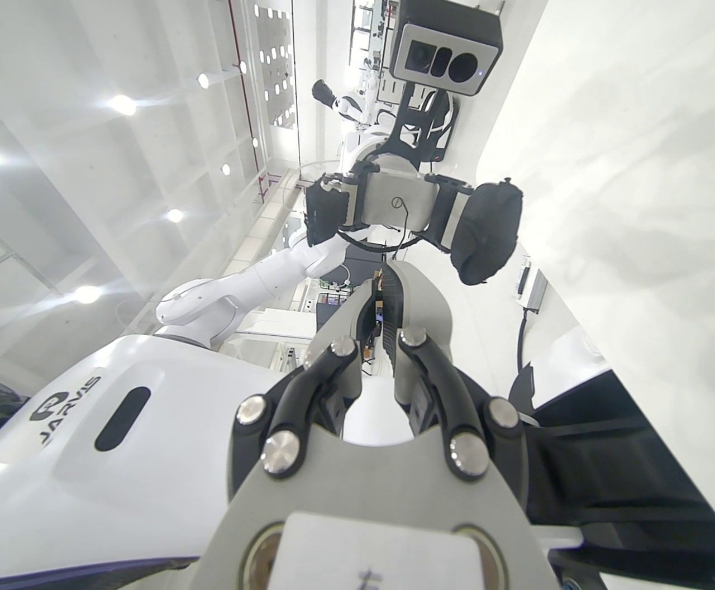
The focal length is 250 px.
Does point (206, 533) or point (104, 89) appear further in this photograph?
point (104, 89)

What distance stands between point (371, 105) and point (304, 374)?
308.2 cm

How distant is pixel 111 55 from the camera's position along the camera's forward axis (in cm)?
368.8

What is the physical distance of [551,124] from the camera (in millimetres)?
380

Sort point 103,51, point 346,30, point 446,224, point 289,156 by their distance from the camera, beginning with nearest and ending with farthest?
point 446,224
point 103,51
point 346,30
point 289,156

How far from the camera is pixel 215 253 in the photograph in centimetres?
605.8

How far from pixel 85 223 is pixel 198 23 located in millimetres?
4357

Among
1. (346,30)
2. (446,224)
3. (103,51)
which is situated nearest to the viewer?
(446,224)

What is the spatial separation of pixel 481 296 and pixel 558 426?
116.3 centimetres

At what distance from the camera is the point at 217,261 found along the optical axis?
20.095 ft

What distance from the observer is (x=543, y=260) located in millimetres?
363

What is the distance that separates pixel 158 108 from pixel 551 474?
22.017 ft

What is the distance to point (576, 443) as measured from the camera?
55.7 centimetres

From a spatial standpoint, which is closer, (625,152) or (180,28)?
(625,152)

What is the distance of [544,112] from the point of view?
15.71 inches

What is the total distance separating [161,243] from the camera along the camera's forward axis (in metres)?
4.85

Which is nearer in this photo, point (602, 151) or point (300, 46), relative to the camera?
point (602, 151)

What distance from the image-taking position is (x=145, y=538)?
25.8 centimetres

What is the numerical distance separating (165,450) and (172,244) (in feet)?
20.38

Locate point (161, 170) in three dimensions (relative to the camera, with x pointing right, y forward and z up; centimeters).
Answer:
(-401.8, 460.1, 194.1)

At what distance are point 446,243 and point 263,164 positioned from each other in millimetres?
8460

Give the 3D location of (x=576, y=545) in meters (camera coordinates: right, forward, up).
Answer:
(0.391, 0.489, -0.533)

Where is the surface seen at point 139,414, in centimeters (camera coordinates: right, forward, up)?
(-29.5, 30.7, -17.1)
